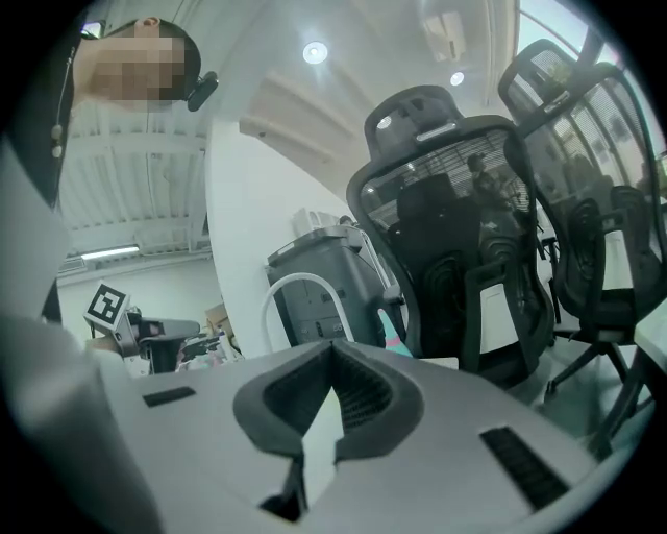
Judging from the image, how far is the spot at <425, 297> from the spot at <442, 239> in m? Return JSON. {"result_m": 0.160}
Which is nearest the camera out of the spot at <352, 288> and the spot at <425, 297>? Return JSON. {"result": "spot at <425, 297>"}
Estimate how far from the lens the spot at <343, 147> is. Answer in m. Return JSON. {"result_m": 4.856}
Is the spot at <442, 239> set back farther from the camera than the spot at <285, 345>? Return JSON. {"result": false}
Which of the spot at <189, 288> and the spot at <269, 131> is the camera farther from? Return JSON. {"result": "spot at <269, 131>"}
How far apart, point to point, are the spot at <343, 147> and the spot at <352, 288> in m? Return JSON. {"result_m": 5.991}
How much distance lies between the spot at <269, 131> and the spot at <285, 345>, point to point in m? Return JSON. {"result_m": 5.375}
